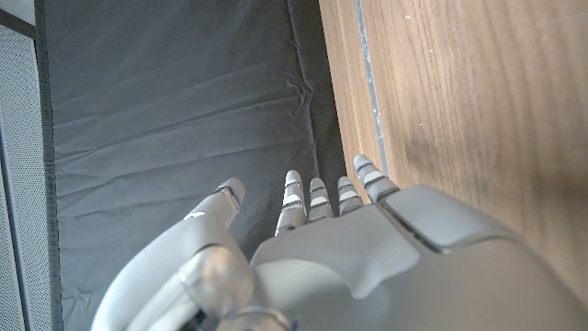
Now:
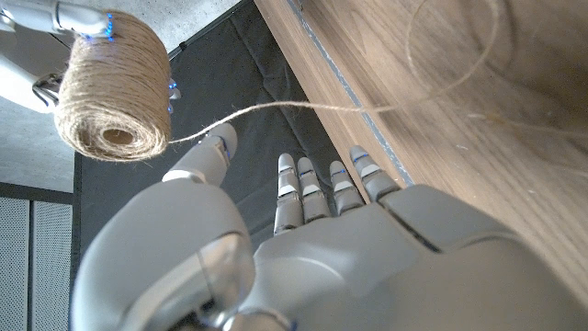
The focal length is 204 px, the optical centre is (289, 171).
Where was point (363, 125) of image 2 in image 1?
[352, 12]
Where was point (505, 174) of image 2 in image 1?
[423, 38]
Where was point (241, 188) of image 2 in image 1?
[224, 65]
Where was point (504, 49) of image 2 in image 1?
out of view
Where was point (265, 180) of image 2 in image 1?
[251, 64]
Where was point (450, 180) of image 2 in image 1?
[393, 59]
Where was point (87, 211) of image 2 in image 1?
[54, 40]
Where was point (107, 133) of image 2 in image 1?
out of view
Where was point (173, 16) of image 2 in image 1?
out of view
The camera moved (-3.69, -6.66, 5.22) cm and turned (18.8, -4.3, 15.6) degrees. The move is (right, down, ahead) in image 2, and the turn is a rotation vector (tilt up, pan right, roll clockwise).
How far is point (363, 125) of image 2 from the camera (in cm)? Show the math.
Same point in image 1: (352, 12)
Lens distortion: small, but non-square pixels can throw off triangulation
Depth ≈ 29.9 cm
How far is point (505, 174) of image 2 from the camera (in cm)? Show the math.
Same point in image 1: (423, 38)
Lens distortion: small, but non-square pixels can throw off triangulation
Depth ≈ 12.3 cm
